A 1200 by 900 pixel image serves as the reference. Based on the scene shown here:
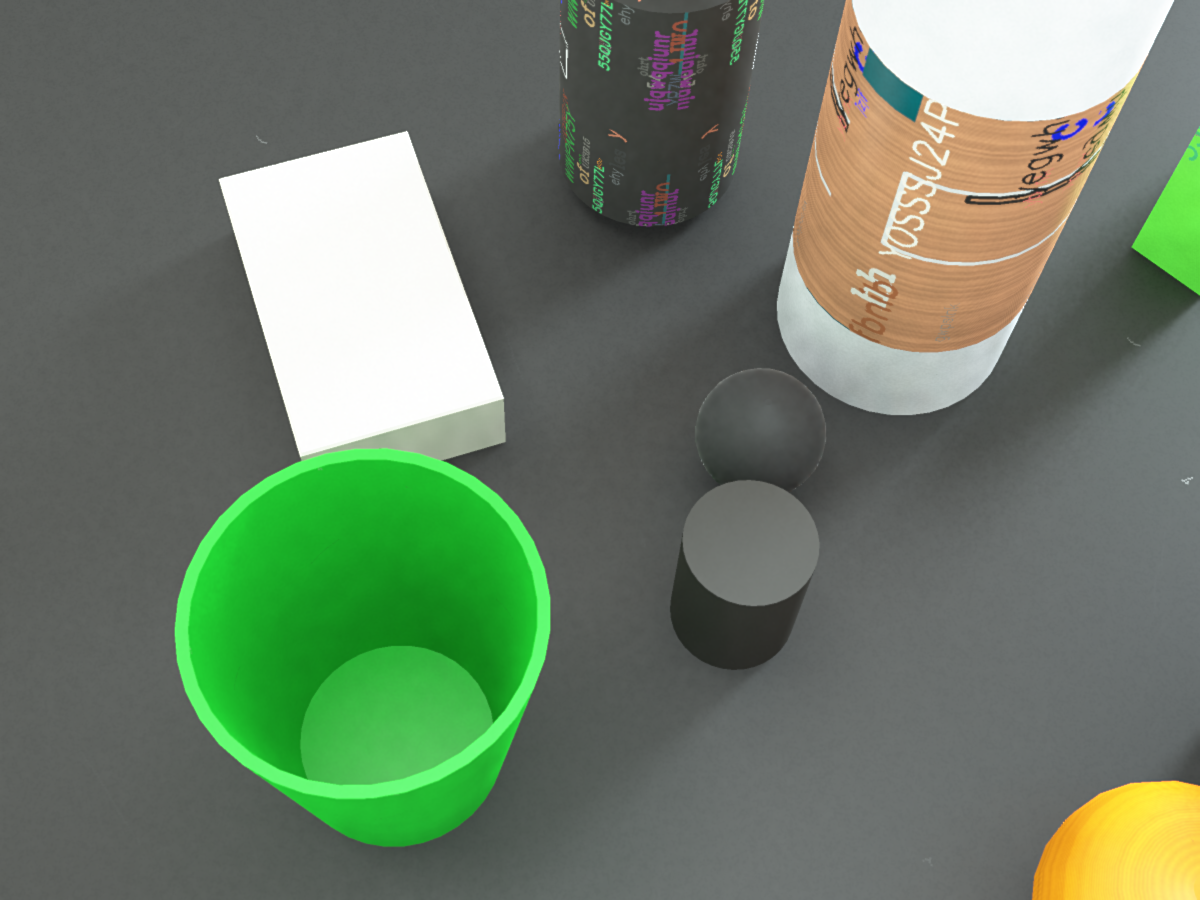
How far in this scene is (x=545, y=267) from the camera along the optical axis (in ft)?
1.804

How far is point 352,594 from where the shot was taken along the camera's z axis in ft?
1.491

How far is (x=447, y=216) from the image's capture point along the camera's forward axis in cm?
55.8

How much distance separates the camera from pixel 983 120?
0.396 m

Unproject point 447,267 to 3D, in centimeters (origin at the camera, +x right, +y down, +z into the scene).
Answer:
(-4.8, -5.7, 51.3)

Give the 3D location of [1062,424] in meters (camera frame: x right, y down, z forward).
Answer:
(0.149, -0.008, 0.528)

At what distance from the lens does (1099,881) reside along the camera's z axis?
16.01 inches

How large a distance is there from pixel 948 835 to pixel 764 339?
169mm

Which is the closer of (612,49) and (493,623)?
(493,623)

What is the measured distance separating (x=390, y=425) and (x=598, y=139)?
0.114m

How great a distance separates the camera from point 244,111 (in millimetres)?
576

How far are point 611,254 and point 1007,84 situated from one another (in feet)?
0.635

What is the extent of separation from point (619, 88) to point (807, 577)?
0.520 feet

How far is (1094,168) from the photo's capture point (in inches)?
22.64

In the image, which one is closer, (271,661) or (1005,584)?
(271,661)

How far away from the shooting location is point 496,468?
51.5cm

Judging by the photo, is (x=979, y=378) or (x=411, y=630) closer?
(x=411, y=630)
